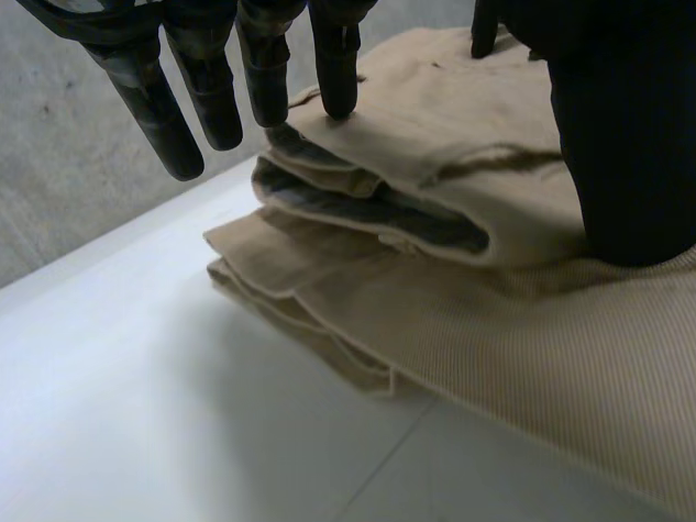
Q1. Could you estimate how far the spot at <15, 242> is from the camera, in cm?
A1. 48.5 cm

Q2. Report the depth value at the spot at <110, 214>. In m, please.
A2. 0.544 m

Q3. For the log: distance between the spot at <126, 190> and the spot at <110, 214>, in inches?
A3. 1.5 in

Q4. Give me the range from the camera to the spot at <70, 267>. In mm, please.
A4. 458 mm

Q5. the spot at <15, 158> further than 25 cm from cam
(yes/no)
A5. Yes

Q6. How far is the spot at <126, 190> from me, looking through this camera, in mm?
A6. 553 mm

